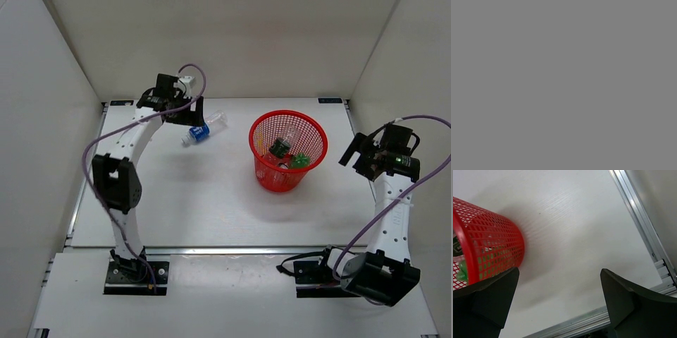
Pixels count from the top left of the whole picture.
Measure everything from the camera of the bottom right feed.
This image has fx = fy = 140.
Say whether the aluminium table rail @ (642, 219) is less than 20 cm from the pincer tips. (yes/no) No.
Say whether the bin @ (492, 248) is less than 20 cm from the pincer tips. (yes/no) Yes.
